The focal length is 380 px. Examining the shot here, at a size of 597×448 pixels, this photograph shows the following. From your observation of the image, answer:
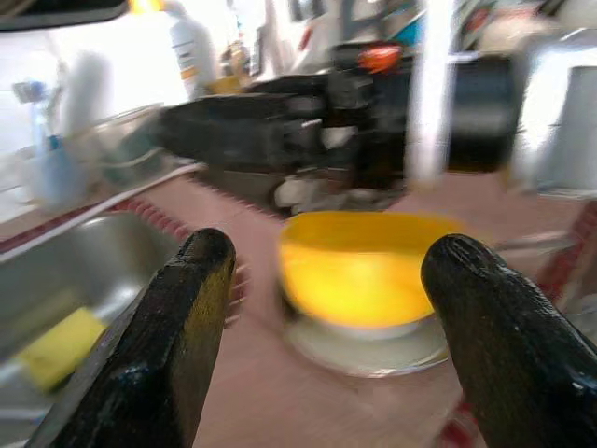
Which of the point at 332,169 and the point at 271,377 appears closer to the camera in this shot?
the point at 332,169

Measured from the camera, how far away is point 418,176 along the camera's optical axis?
0.14m

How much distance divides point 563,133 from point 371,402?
6.81 inches

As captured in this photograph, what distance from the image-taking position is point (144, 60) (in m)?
0.51

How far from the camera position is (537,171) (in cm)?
12.6

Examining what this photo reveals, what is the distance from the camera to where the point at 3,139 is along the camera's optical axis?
18.86 inches

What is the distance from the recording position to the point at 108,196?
50.7 cm

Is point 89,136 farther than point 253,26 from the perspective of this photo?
No

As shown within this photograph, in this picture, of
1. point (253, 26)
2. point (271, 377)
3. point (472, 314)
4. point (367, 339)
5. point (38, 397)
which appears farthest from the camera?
point (253, 26)

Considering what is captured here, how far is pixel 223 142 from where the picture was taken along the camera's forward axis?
5.71 inches

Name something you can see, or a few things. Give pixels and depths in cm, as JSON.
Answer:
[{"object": "metal dish", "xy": [373, 344], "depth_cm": 20.8}]

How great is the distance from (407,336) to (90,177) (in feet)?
1.55

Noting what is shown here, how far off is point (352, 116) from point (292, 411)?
0.567 feet

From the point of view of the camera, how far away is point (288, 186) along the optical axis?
0.71 m

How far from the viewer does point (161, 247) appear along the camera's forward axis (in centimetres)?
46.0

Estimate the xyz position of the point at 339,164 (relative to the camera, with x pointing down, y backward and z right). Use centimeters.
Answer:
(-2.2, -14.7, 1.5)

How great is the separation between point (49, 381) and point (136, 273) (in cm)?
16.0

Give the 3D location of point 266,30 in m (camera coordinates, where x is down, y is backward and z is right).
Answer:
(-0.320, -0.624, -0.055)
